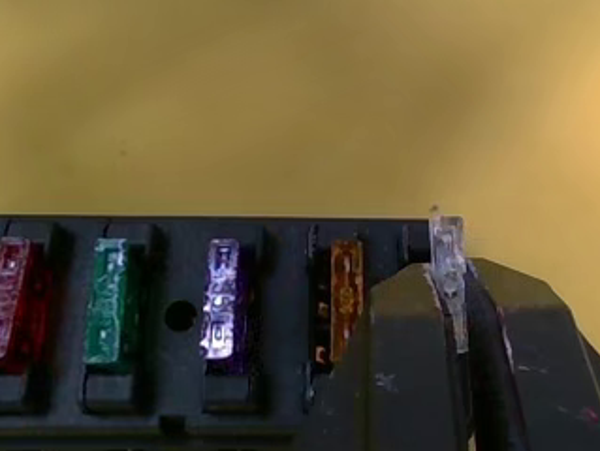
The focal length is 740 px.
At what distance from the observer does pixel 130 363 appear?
0.112 metres

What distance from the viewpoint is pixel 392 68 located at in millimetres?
164

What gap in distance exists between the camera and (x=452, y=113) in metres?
0.159

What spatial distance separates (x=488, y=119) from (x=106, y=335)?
9.2 cm

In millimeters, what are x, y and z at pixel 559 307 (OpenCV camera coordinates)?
(28, 9, 79)

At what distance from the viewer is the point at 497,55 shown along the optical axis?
16.5cm

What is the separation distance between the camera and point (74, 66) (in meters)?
0.165

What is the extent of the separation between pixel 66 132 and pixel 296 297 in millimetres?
69

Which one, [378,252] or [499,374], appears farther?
[378,252]

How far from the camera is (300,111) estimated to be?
0.524 ft

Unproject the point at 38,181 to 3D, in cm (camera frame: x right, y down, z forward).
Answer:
(-5.2, -0.9, 15.4)

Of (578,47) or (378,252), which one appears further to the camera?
(578,47)

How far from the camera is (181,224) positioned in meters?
0.125

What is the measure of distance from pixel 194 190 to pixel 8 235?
41mm

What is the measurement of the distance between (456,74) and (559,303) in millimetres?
94

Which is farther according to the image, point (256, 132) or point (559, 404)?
point (256, 132)

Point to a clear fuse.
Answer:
(444, 267)

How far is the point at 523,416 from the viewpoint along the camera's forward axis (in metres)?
0.065
